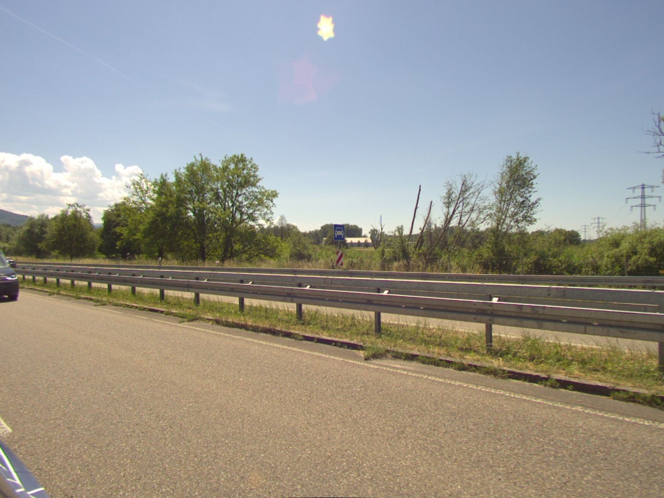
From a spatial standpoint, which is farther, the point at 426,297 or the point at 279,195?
the point at 279,195

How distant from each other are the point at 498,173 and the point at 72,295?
26.0m

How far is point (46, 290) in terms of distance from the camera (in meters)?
17.5

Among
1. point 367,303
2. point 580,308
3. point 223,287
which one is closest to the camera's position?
point 580,308

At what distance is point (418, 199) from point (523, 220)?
7.22 m

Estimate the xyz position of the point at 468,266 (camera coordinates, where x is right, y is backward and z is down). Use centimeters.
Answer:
(896, -2711, 108)

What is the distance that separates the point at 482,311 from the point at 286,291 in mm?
4002

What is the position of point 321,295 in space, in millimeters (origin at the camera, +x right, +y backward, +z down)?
(-201, -7796, 842)

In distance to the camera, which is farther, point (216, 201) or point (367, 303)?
point (216, 201)

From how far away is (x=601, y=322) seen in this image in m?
4.96

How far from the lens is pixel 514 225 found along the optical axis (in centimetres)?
2754

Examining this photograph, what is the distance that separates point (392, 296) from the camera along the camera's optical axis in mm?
6749

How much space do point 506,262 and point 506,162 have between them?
6.40 metres

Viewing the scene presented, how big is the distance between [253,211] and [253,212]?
14.7 ft

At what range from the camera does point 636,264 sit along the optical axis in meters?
21.7

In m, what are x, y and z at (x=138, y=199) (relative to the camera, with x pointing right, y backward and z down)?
(-25.95, -55.51, -6.45)

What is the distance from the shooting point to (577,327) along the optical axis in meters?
5.03

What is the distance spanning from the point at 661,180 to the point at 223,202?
35.5 metres

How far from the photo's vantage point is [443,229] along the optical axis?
101 ft

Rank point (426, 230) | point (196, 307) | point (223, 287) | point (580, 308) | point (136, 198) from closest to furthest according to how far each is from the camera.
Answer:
point (580, 308) → point (223, 287) → point (196, 307) → point (426, 230) → point (136, 198)

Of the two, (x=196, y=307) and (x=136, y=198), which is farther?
(x=136, y=198)

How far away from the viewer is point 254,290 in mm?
9145

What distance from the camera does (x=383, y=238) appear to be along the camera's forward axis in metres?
31.5
